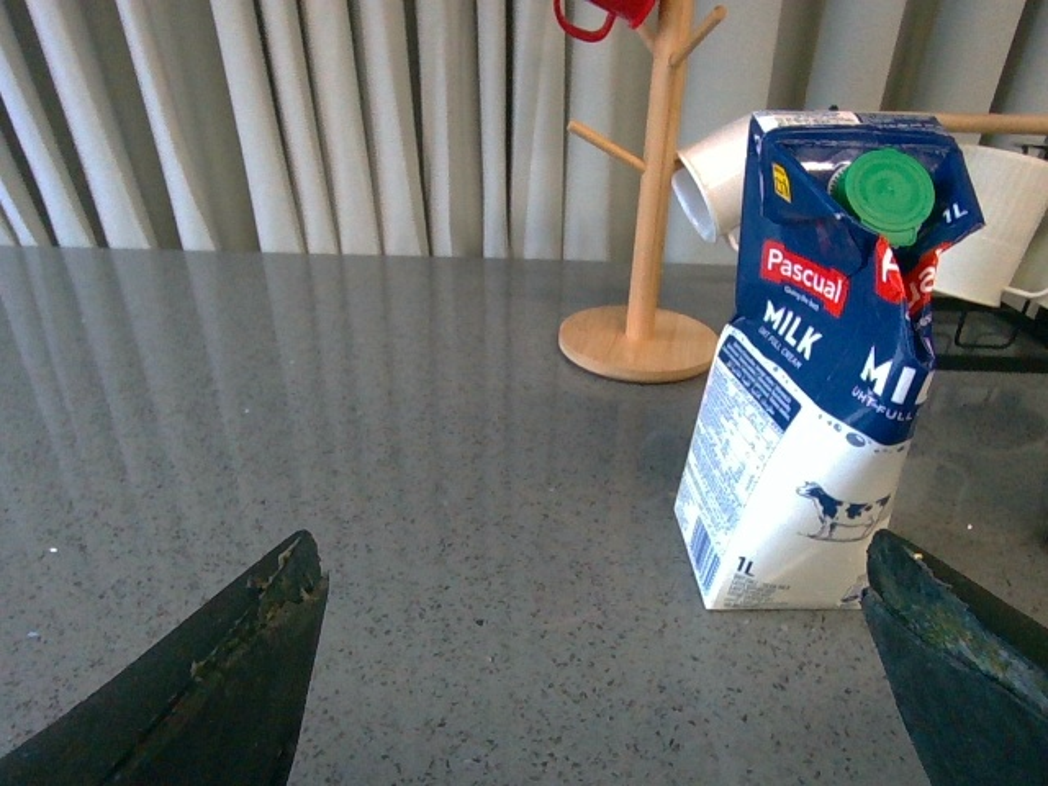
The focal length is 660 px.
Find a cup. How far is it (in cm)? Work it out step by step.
Position in the image: (708, 187)
Opposite edges: (703, 237), (712, 135)
Apparent size = √((712 - 703)² + (237 - 135)²) = 102 px
Physical size ≈ 7.3 cm
Depth = focal length × physical size / apparent size = 660 × 7.3 / 102 = 47.2 cm
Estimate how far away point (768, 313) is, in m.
0.26
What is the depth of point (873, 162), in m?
0.21
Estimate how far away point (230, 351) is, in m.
0.51
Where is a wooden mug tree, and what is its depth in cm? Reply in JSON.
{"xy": [634, 343], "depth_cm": 50.7}
